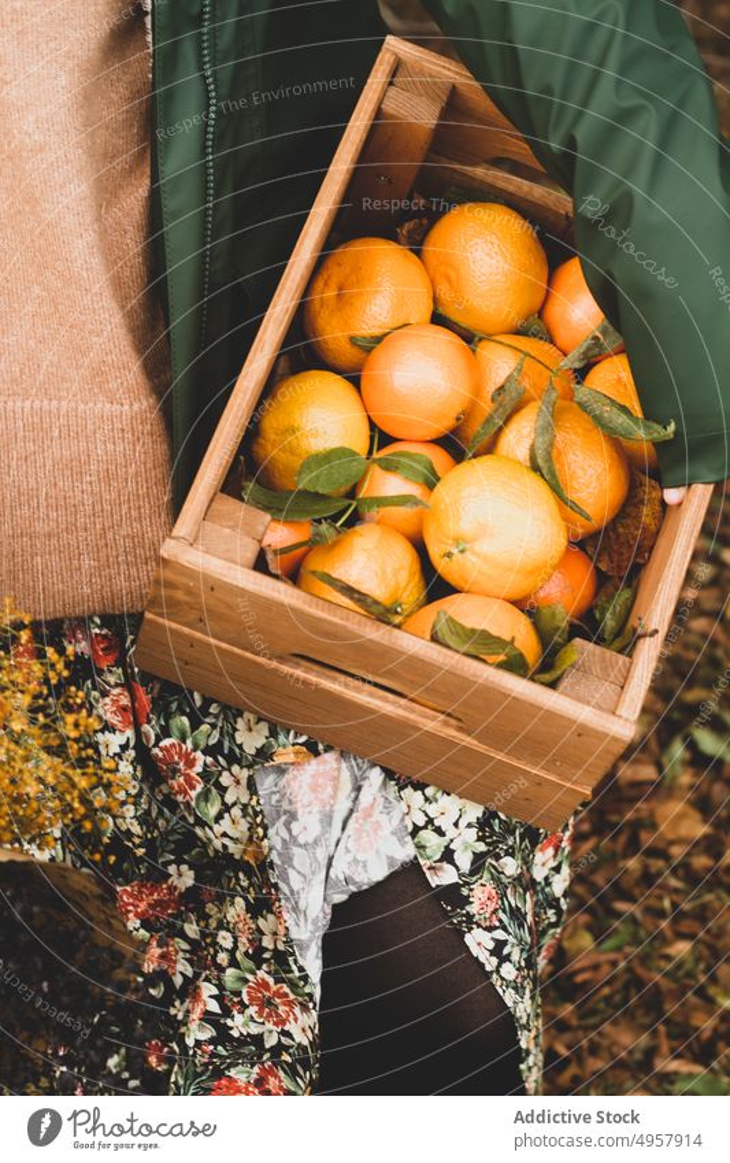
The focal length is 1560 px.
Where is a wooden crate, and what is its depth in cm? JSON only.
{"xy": [356, 651], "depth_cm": 78.7}
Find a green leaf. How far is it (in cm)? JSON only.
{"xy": [545, 449], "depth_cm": 80.7}
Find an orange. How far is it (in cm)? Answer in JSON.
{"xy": [495, 528], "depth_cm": 77.8}
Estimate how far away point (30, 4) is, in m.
0.918
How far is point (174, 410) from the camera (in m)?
0.870
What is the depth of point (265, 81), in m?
0.899
